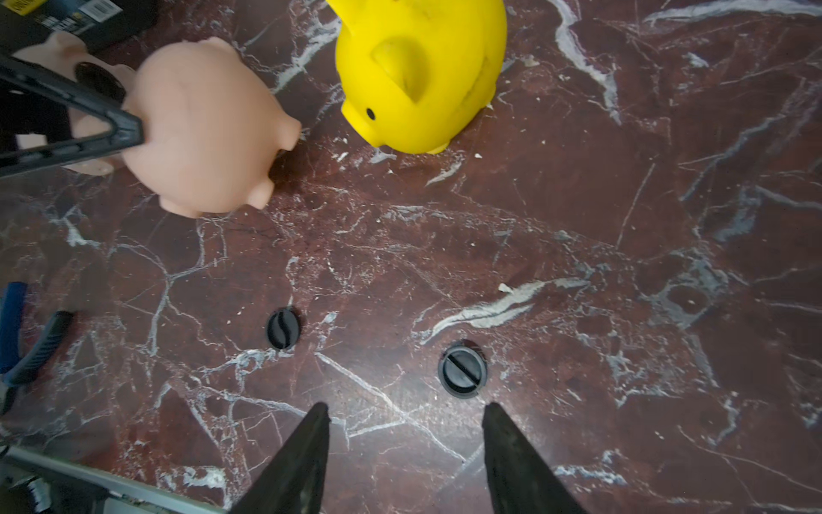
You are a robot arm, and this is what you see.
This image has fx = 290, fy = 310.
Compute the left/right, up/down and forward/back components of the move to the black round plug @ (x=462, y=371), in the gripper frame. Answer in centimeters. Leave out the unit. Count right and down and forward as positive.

+4.3, +8.3, +9.5

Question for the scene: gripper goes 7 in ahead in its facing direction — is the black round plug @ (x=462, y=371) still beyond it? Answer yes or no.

No

